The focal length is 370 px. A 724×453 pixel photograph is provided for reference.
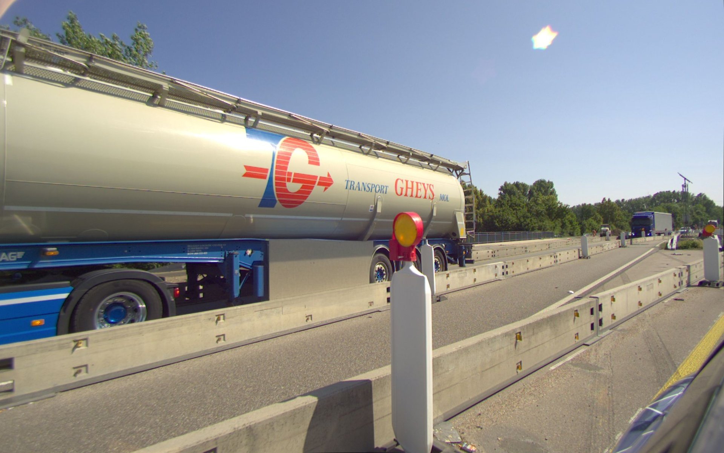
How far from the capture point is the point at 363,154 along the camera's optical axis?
9.01m

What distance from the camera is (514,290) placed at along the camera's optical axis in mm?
9294

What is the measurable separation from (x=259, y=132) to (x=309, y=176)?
1218 millimetres

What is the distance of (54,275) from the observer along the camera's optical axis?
595 cm

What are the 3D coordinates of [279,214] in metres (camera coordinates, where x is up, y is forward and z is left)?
(0.13, 7.12, 1.48)

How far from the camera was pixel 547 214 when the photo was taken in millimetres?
63755

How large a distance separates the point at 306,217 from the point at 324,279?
4.20 ft

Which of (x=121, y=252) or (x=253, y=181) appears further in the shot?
(x=253, y=181)

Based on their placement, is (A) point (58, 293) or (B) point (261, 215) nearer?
(A) point (58, 293)

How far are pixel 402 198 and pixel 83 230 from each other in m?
6.76

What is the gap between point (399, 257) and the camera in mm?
9762

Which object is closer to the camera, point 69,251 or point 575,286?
point 69,251

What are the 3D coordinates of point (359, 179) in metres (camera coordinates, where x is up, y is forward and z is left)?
(0.93, 8.47, -0.06)

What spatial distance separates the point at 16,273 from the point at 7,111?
285 centimetres

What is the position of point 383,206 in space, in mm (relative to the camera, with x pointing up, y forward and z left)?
(376, 9142, -650)

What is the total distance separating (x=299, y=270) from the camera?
23.2 feet

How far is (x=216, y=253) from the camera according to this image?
645 cm

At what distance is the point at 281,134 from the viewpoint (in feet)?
23.7

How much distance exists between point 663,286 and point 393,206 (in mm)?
5816

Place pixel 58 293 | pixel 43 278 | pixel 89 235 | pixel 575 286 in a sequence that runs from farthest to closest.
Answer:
pixel 575 286, pixel 43 278, pixel 89 235, pixel 58 293

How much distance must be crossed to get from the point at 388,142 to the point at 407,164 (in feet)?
3.43

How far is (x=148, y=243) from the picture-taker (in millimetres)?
5657

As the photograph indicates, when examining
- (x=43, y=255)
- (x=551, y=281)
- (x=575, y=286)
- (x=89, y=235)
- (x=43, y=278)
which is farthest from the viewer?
(x=551, y=281)
